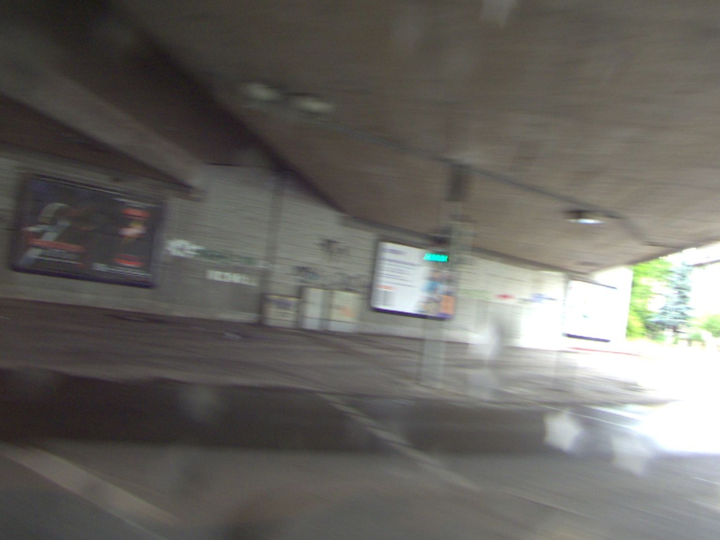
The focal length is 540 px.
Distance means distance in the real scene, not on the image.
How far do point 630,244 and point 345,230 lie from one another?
9933 millimetres

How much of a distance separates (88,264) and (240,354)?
8650 mm

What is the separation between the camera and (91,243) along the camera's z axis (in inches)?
667

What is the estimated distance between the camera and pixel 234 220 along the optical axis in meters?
18.8

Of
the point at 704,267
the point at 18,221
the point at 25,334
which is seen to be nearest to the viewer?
the point at 25,334

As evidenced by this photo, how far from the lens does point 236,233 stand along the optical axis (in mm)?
18814

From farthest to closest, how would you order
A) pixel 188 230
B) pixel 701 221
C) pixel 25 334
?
pixel 188 230
pixel 701 221
pixel 25 334

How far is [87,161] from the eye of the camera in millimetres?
16393

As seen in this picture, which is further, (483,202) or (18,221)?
(18,221)

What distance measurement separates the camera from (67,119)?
12.6 metres

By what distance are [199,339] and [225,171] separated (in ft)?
26.3

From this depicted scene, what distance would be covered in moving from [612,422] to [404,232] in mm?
13910

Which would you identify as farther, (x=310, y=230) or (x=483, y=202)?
(x=310, y=230)

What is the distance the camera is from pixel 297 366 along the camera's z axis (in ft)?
34.3

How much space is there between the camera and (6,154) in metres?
16.2

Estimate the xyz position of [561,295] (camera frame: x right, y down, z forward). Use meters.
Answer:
(9.71, 1.16, 25.16)

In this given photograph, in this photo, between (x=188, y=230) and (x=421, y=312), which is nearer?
(x=188, y=230)

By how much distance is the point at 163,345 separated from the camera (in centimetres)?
1051

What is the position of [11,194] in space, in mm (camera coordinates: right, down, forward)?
(-9872, -2026, 16215)

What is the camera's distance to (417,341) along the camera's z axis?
20.4m

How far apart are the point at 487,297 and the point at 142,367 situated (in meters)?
17.5

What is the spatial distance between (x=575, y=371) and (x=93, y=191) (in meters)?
15.2

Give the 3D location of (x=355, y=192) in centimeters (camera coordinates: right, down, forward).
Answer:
(-10, -212, 1551)
